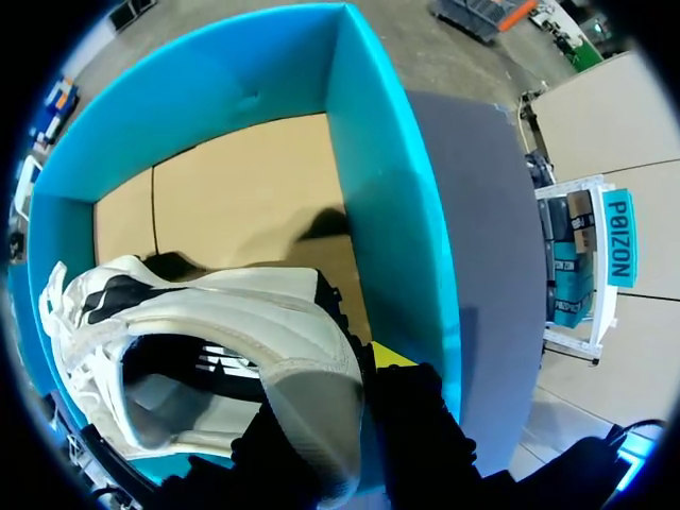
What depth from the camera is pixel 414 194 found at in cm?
8.2

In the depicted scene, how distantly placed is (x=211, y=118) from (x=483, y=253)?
0.336 metres

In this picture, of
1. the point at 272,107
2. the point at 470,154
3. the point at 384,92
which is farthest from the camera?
the point at 470,154

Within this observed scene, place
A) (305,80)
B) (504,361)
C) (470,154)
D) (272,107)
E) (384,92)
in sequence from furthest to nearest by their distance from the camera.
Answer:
1. (504,361)
2. (470,154)
3. (272,107)
4. (305,80)
5. (384,92)

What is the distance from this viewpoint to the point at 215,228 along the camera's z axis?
18.5 cm

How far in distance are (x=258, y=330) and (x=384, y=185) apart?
8.8cm

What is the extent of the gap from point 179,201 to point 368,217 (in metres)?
0.196

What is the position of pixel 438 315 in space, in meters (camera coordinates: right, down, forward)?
(0.034, 0.022, 0.085)

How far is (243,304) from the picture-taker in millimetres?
79

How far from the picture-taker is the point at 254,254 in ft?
0.637

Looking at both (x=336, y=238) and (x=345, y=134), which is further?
(x=336, y=238)

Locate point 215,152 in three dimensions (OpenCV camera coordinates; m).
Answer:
(-0.145, -0.113, 0.179)

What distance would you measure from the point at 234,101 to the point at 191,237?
5.35 inches

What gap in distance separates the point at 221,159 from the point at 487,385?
0.451m

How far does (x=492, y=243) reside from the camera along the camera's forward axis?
251 millimetres

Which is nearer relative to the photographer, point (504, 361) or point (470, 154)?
point (470, 154)

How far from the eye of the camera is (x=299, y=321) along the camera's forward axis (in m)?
0.082

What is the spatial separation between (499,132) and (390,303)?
32.9 cm

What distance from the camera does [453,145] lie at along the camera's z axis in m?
0.236

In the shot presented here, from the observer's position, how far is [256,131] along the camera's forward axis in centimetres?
18.7

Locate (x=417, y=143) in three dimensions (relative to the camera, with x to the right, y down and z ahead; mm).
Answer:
(24, -46, 77)

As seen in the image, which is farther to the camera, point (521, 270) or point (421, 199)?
point (521, 270)

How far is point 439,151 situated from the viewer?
232 mm
